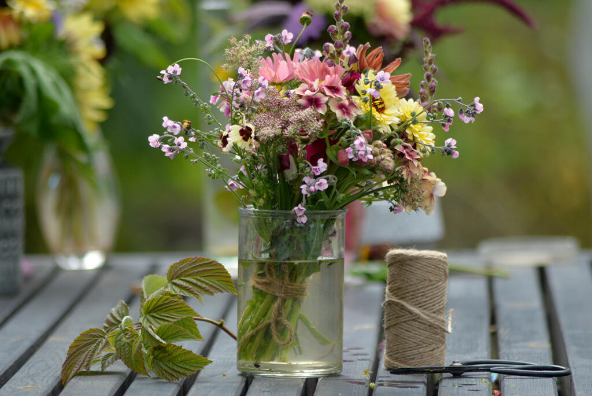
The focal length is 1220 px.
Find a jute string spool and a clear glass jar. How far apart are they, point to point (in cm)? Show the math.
Jute string spool: at (415, 308), depth: about 119.0 cm
Clear glass jar: at (290, 293), depth: about 114.5 cm
Gap in the image plane: about 12.3 cm
Depth gap = 119.0 - 114.5 = 4.5 cm
Distance = sqrt(gap in the image plane^2 + depth gap^2) = sqrt(12.3^2 + 4.5^2) = 13.1 cm
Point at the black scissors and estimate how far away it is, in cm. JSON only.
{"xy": [491, 368], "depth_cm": 118.2}
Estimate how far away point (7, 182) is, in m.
1.606
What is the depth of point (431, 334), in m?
1.196
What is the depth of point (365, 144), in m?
1.088
